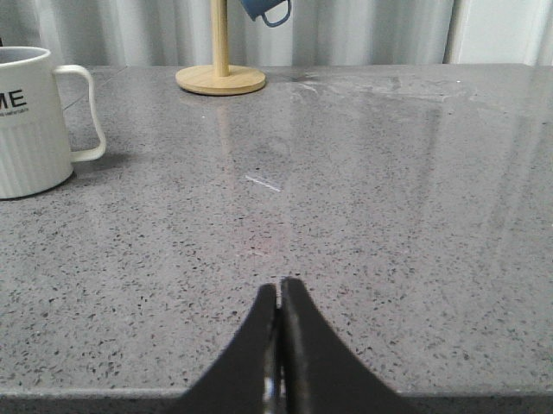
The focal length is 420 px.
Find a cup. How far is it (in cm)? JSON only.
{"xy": [37, 157], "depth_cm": 31.1}
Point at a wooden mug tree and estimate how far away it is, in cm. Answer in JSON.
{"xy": [219, 79], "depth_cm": 58.7}
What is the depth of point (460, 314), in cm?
21.3
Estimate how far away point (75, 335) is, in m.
0.20
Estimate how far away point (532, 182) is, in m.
0.34
